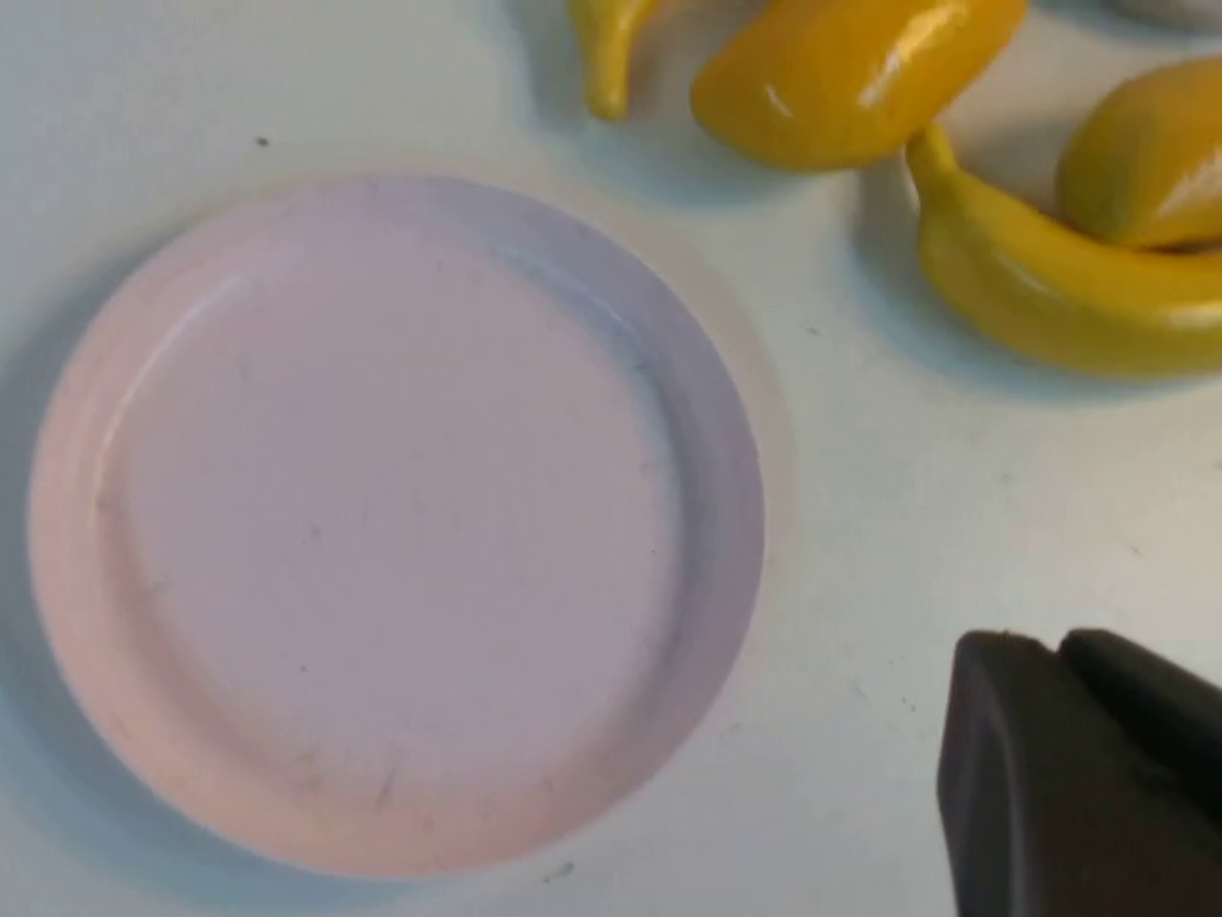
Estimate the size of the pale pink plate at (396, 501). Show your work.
True span ≈ 18.7 cm
Edges: (44, 614), (752, 437)
Apparent span = √((752 - 44)² + (614 - 437)²) = 730 px
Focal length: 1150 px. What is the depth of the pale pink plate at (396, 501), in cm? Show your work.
Distance = focal length × true span / apparent span = 1150 × 18.7 / 730 = 29.5 cm
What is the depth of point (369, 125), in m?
0.344
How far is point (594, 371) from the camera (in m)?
0.331
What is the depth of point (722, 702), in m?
0.313
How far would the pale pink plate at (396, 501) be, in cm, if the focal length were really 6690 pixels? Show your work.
Distance = focal length × true span / apparent span = 6690 × 18.7 / 730 = 171.4 cm
